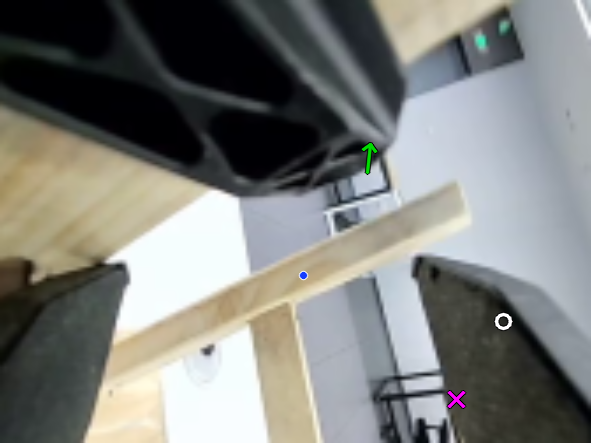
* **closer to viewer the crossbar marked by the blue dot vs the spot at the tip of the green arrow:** the spot at the tip of the green arrow
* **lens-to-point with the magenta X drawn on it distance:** 8 centimeters
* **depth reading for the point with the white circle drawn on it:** 7 centimeters
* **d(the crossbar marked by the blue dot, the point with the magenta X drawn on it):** 7 centimeters
